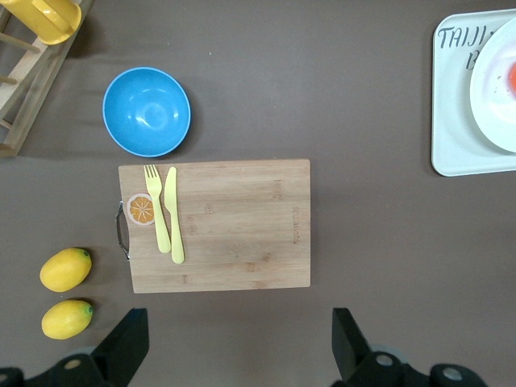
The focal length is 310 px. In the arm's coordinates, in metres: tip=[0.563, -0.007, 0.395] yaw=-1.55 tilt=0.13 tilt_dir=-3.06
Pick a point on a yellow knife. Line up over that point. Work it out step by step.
Yellow knife: pixel (171, 185)
Where the gripper would land: (252, 183)
Gap right in the image ≈ -0.140 m
Gap up in the image ≈ -0.001 m
Image right, in the arm's axes = (cos(yaw), sin(yaw)) = (cos(-1.55), sin(-1.55)) = (0.021, -1.000)
Image up, in the arm's axes = (-sin(yaw), cos(yaw)) = (1.000, 0.021)
Move = gap right · image right + gap up · image up = -0.140 · (0.021, -1.000) + (-0.001) · (1.000, 0.021) = (-0.004, 0.140) m
Goal = tip + move = (0.563, -0.007) + (-0.004, 0.140) = (0.559, 0.133) m
Distance to move = √((-0.004)² + 0.140²) = 0.140 m
Lined up to begin with (within 0.02 m)? 0.140 ≥ 0.02, so no
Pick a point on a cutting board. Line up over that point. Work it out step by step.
Cutting board: pixel (244, 210)
Where the gripper would land: (252, 183)
Gap right in the image ≈ -0.015 m
Gap up in the image ≈ -0.047 m
Image right, in the arm's axes = (cos(yaw), sin(yaw)) = (cos(-1.55), sin(-1.55)) = (0.021, -1.000)
Image up, in the arm's axes = (-sin(yaw), cos(yaw)) = (1.000, 0.021)
Move = gap right · image right + gap up · image up = -0.015 · (0.021, -1.000) + (-0.047) · (1.000, 0.021) = (-0.047, 0.014) m
Goal = tip + move = (0.563, -0.007) + (-0.047, 0.014) = (0.516, 0.007) m
Distance to move = √((-0.047)² + 0.014²) = 0.049 m
Lined up to begin with (within 0.02 m)? 0.049 ≥ 0.02, so no
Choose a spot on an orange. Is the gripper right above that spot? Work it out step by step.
Orange: pixel (140, 210)
Where the gripper would land: (252, 183)
Gap right in the image ≈ -0.197 m
Gap up in the image ≈ -0.042 m
Image right, in the arm's axes = (cos(yaw), sin(yaw)) = (cos(-1.55), sin(-1.55)) = (0.021, -1.000)
Image up, in the arm's axes = (-sin(yaw), cos(yaw)) = (1.000, 0.021)
Move = gap right · image right + gap up · image up = -0.197 · (0.021, -1.000) + (-0.042) · (1.000, 0.021) = (-0.046, 0.196) m
Goal = tip + move = (0.563, -0.007) + (-0.046, 0.196) = (0.517, 0.189) m
Distance to move = √((-0.046)² + 0.196²) = 0.201 m
Lined up (within 0.02 m)? 0.201 ≥ 0.02, so no
